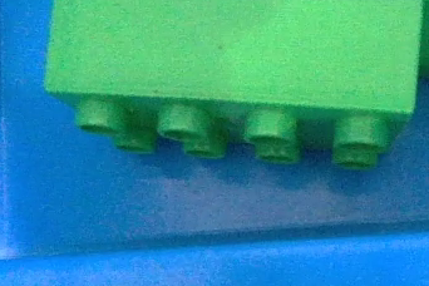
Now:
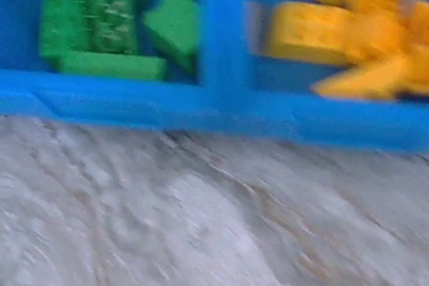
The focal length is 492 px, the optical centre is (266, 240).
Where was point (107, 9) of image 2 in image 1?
out of view
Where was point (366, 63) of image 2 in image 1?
out of view
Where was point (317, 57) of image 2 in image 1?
out of view
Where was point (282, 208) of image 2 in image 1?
out of view
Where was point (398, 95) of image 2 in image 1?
out of view
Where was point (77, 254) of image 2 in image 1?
out of view
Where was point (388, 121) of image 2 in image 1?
out of view
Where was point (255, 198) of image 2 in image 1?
out of view
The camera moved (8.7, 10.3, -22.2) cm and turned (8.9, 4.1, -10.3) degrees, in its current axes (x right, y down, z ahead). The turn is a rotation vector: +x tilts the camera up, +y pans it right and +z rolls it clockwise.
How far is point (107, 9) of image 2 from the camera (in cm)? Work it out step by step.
Match in image 1: out of view, so can't triangulate
Depth by eye ≈ 31.4 cm
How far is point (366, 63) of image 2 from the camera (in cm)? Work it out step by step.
Match in image 1: out of view, so can't triangulate
Depth by eye ≈ 31.1 cm
